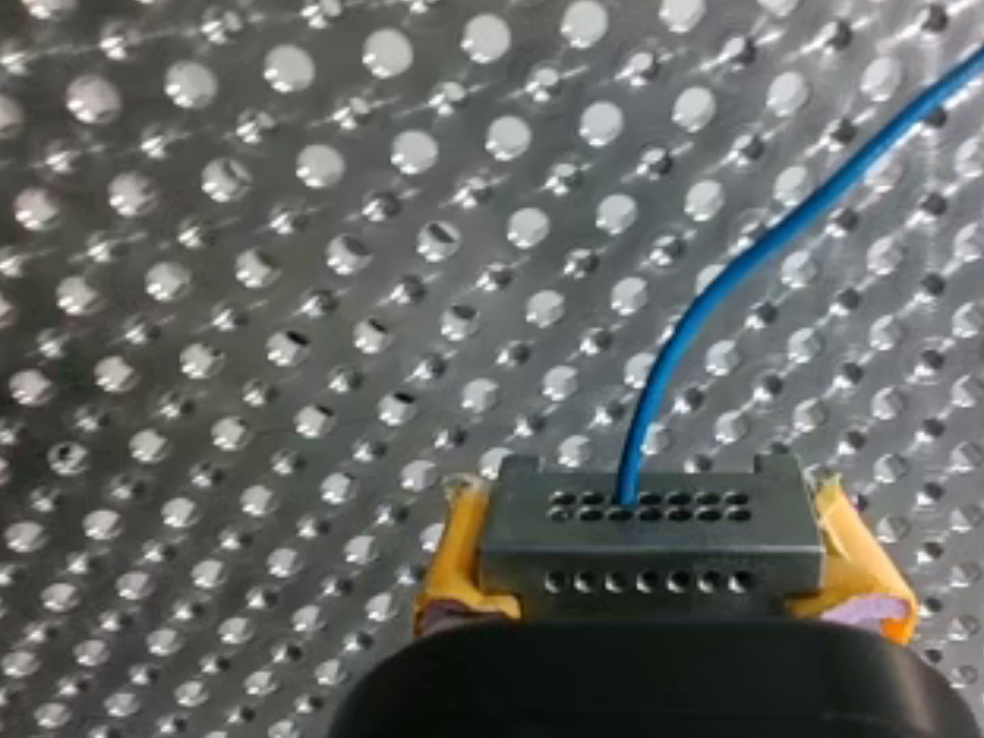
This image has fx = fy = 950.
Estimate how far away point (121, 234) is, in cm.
20.5
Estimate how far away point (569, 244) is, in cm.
21.3
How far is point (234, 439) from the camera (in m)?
0.232
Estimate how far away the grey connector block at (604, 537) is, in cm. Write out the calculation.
Actual span ≈ 4.0 cm
Endpoints: (480, 539), (817, 535)
Span in the image = √((817 − 480)² + (539 − 535)²) = 337 px
Depth = focal length × actual span / span in the image = 950 × 4.0 / 337 = 11.3 cm
